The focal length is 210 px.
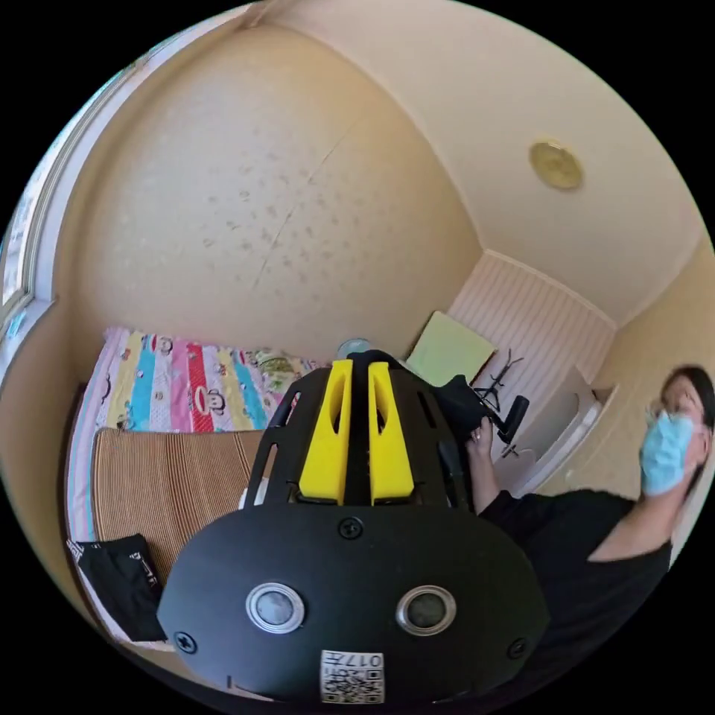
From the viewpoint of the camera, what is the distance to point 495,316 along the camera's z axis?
8.675ft

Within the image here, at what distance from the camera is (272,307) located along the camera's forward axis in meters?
1.576

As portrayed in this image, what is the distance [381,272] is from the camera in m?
1.983

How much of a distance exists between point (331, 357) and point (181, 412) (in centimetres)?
153.4

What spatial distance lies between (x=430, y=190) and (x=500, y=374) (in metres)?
2.429

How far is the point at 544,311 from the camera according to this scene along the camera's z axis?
7.205 ft

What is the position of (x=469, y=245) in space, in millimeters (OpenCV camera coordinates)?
(1550, -1708, 2481)

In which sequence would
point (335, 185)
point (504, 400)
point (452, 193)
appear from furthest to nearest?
point (504, 400), point (452, 193), point (335, 185)

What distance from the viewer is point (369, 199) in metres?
1.433

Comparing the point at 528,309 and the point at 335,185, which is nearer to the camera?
the point at 335,185

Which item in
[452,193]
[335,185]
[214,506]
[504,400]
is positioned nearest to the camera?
[214,506]

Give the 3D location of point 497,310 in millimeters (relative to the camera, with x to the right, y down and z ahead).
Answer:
(1999, -788, 2631)

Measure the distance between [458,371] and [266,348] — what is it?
7.543 feet

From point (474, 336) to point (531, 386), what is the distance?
3.452ft

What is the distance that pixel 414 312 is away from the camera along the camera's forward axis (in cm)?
267.6

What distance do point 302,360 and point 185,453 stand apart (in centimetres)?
141.6

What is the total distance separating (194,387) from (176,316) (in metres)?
0.585

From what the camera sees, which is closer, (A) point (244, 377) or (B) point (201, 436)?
(B) point (201, 436)

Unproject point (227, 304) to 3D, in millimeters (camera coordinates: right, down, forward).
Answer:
(-988, -447, 1325)

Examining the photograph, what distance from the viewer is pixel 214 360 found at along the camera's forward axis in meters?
1.306

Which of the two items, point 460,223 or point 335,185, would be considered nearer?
point 335,185

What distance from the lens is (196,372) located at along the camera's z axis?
1107 millimetres

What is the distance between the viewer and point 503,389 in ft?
8.142
